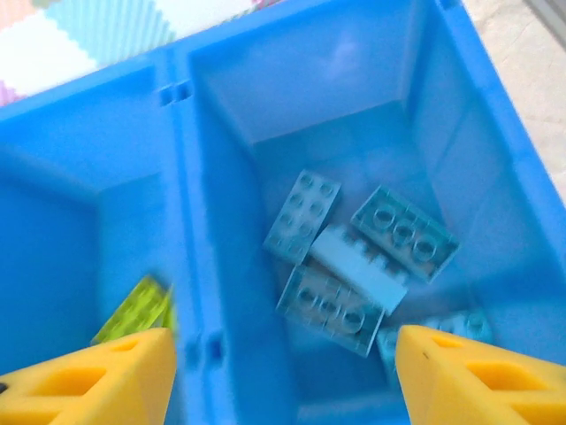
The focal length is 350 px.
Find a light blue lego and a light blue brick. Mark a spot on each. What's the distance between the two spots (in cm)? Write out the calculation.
Light blue lego: at (315, 300), depth ~ 22.8 cm
Light blue brick: at (395, 225), depth ~ 23.0 cm
Difference across the image ~ 7.3 cm
Depth difference = 23.0 - 22.8 = 0.2 cm
Distance = sqrt(difference across the image**2 + depth difference**2) = sqrt(7.3**2 + 0.2**2) = 7.3 cm
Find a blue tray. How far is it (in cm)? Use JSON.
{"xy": [263, 114], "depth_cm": 26.2}
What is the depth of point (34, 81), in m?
0.355
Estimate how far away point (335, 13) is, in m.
0.192
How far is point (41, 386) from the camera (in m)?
0.064
